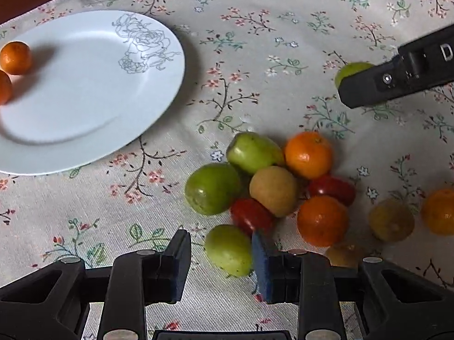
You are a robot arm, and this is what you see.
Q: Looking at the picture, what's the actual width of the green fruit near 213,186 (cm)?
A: 3.4 centimeters.
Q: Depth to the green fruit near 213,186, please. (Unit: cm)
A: 19.5 centimeters.
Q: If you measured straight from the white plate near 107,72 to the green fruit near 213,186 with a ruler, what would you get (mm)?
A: 158 millimeters.
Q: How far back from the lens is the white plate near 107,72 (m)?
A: 0.283 meters.
